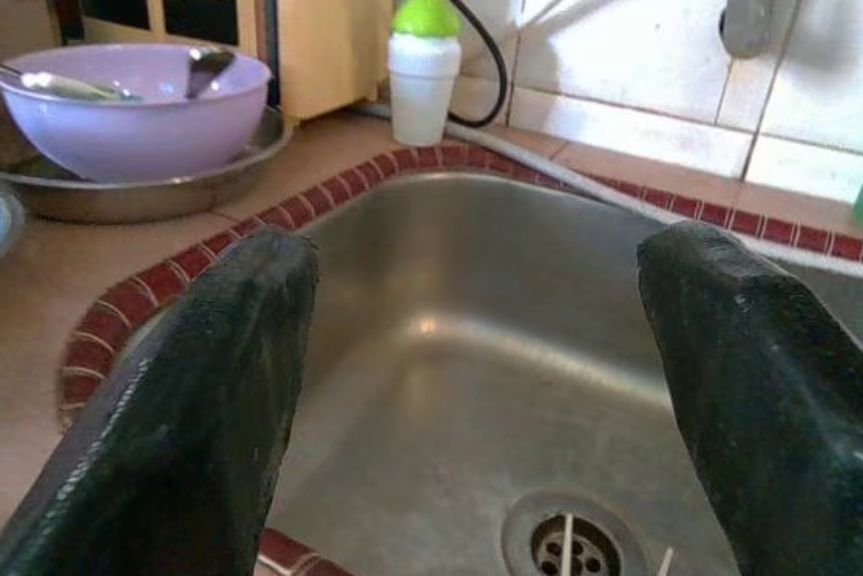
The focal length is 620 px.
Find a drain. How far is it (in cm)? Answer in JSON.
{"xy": [605, 553], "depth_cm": 35.7}
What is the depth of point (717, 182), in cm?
45.5
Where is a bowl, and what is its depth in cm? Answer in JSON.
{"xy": [162, 136], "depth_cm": 31.7}
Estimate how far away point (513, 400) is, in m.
0.453
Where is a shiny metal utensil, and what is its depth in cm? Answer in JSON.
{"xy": [70, 88], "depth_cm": 29.5}
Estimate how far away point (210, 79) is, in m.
0.393
